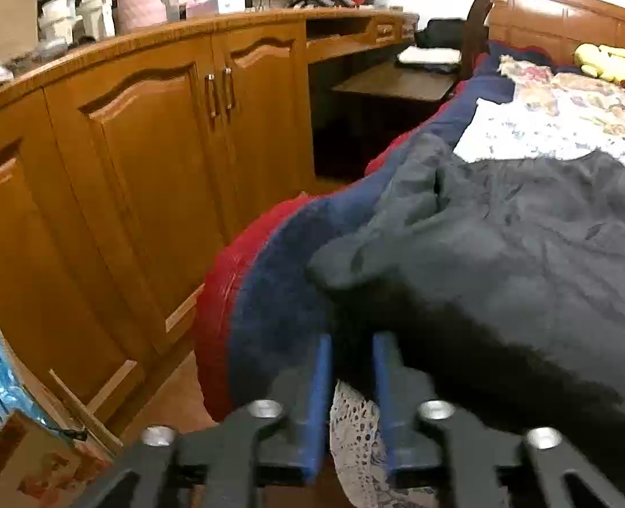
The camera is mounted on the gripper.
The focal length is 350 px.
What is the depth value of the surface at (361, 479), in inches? Approx. 8.5 inches.
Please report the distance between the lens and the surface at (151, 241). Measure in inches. Approx. 26.0 inches.
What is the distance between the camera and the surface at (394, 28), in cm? Approx. 140.4 centimeters.
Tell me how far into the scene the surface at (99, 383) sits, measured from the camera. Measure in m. Approx. 0.610 meters.
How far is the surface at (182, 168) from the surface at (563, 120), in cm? Approx. 90.2 centimeters.
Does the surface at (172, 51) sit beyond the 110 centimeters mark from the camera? No.
